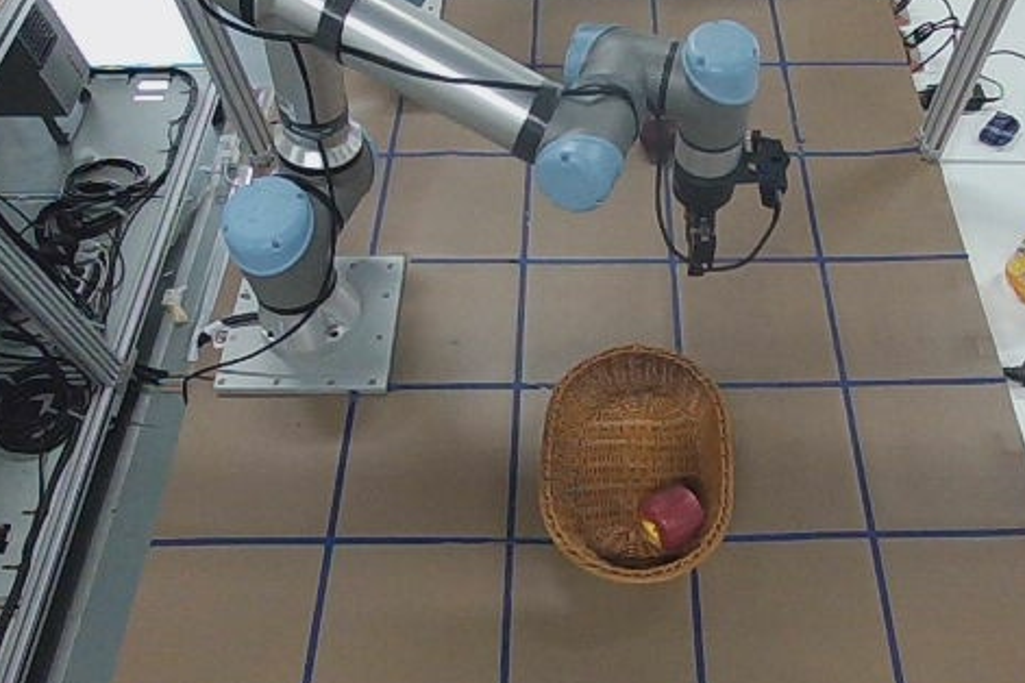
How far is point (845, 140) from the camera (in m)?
1.435
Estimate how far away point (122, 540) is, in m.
1.927
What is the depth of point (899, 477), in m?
1.103
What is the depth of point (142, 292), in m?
2.116
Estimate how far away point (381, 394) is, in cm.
117.6
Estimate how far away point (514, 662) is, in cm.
98.4
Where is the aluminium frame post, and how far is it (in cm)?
(969, 75), 125.5 cm
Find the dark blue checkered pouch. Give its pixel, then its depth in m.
(999, 129), 1.521 m
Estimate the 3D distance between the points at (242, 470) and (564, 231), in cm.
62.6
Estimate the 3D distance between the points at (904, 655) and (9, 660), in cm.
171.9
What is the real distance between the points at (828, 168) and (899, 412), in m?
0.496
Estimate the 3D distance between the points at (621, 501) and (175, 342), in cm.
168.1
